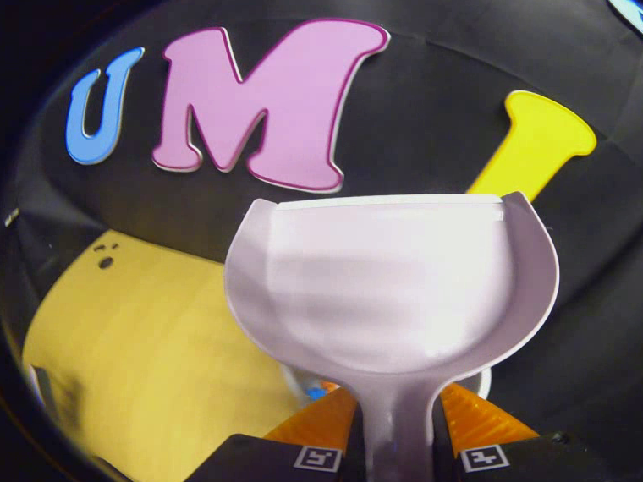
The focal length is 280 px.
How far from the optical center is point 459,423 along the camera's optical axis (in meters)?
0.07

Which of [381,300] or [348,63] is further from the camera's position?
[348,63]

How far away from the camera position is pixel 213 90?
361 mm

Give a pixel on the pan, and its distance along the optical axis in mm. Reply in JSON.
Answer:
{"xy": [389, 280], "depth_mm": 169}

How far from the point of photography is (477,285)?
0.487 ft

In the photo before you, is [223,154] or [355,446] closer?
[355,446]

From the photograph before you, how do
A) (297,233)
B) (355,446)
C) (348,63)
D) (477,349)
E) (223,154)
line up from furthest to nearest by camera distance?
(223,154), (348,63), (297,233), (477,349), (355,446)

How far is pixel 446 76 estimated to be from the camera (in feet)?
0.95

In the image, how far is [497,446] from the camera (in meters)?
0.05

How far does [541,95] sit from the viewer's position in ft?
0.81

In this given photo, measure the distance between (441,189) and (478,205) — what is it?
0.876ft

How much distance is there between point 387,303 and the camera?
0.531ft

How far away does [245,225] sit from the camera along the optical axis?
7.60 inches

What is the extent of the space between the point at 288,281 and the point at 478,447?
0.16 meters

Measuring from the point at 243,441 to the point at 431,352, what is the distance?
121mm

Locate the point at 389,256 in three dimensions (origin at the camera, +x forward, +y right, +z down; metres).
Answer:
(0.176, 0.045, 0.012)

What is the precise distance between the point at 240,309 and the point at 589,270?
0.64m

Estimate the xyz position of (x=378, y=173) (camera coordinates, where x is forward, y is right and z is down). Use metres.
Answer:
(0.425, 0.088, -0.126)
